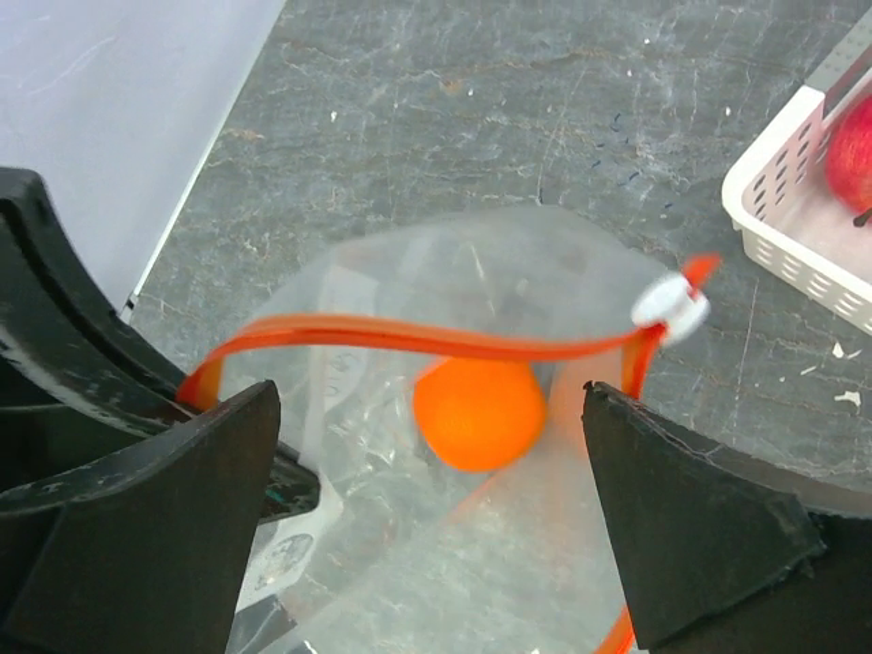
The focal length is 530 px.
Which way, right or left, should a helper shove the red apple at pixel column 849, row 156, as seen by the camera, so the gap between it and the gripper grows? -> Right
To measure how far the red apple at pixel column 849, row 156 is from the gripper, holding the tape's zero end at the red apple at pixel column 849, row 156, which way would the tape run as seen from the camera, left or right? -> Left
